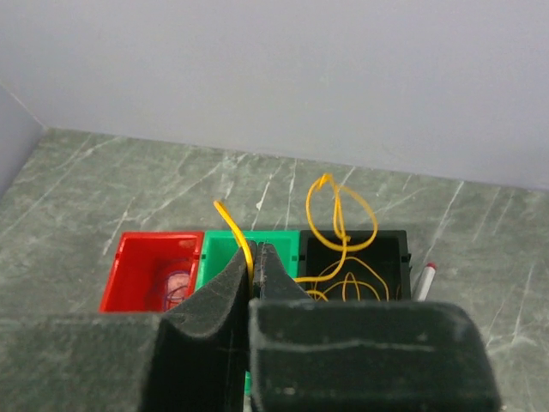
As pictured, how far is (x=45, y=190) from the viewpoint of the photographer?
0.679 metres

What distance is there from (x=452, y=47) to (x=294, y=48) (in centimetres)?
16.0

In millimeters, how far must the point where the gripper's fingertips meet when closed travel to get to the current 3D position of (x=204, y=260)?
316

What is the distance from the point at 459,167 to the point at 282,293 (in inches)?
19.01

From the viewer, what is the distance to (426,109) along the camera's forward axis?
42.8cm

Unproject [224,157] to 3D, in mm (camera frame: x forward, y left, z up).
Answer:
(623, 84, 81)

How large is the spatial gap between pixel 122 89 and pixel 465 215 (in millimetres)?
535

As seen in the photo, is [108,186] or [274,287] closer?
[274,287]

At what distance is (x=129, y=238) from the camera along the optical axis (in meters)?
0.491

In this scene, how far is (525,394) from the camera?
389 millimetres

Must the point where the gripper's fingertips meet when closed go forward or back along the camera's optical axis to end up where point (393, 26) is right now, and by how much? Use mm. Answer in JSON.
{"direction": "forward", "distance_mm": 200}

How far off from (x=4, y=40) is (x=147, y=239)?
39.5cm

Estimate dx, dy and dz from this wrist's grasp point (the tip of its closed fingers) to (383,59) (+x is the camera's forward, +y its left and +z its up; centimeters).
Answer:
(23.7, -12.0, 17.1)

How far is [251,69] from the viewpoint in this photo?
1.505 feet

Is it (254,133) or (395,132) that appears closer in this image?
(395,132)

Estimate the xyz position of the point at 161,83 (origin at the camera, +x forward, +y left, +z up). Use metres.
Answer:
(0.536, 0.163, 0.177)

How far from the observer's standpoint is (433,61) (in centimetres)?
37.0

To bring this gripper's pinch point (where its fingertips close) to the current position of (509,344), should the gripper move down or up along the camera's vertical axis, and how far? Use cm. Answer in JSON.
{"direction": "down", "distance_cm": 13.6}

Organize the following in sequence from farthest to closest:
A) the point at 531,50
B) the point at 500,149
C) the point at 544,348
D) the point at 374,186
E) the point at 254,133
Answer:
the point at 254,133 > the point at 374,186 > the point at 500,149 > the point at 544,348 > the point at 531,50

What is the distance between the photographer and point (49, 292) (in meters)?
0.573

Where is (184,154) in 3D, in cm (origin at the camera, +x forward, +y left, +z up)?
(64.6, 15.7, 8.9)

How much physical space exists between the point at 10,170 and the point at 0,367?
0.859 meters

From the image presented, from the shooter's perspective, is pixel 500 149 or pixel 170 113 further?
pixel 170 113

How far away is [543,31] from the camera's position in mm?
312

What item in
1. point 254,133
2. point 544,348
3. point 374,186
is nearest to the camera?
point 544,348

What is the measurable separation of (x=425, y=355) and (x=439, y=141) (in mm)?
487

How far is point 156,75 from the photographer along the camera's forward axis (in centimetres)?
52.4
